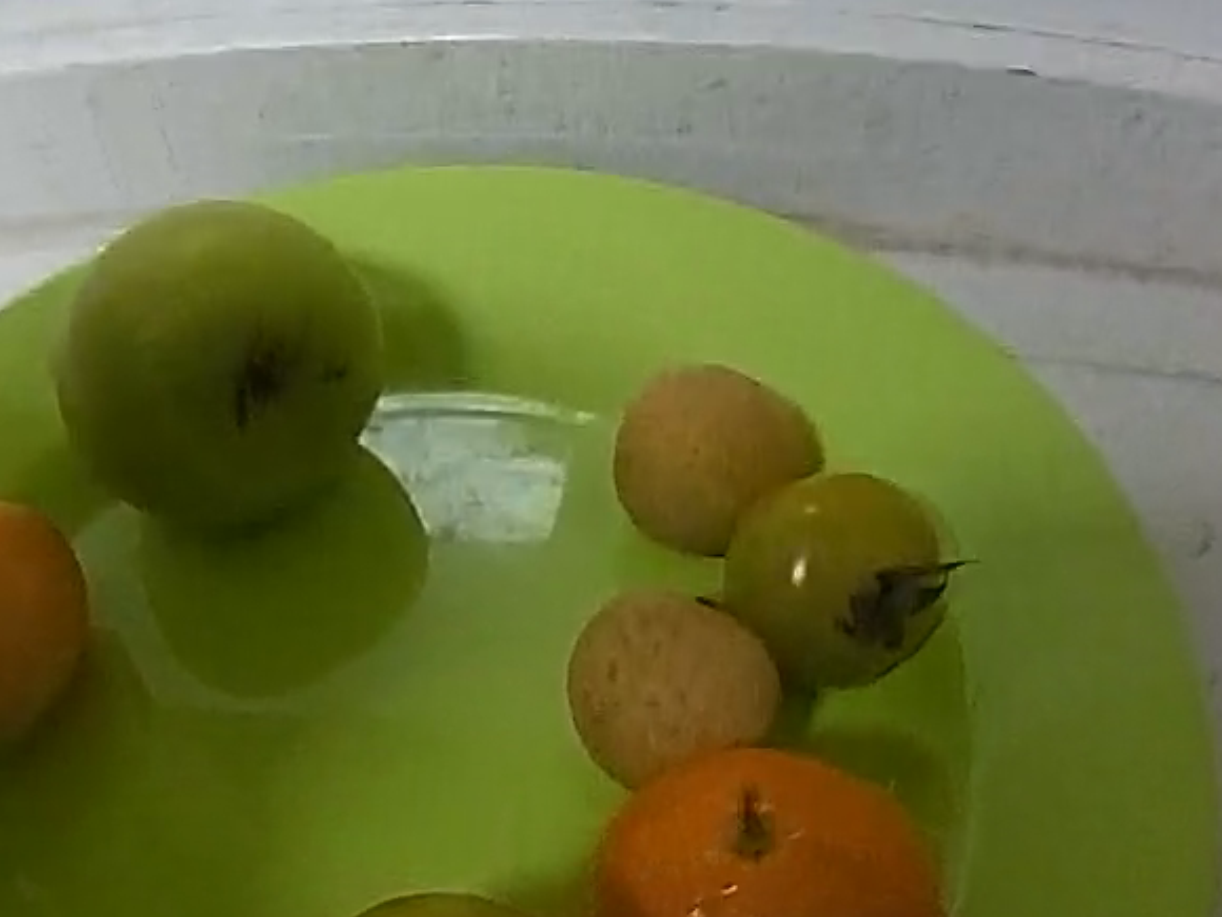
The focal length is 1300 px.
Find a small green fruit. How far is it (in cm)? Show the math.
Position in the image: (218, 353)
Edge pixels: (146, 509), (292, 217)
Size in pixels = sqrt((292 - 146)**2 + (509 - 217)**2) = 326 px
Real size ~ 4.8 cm
Depth = focal length * real size / size in pixels = 1300 * 4.8 / 326 = 19.1 cm
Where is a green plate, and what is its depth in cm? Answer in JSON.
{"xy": [310, 724], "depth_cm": 18.7}
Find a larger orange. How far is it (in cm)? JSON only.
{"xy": [755, 867], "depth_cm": 12.8}
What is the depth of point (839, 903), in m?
0.126
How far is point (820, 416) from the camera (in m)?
0.197
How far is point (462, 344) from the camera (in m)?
0.220
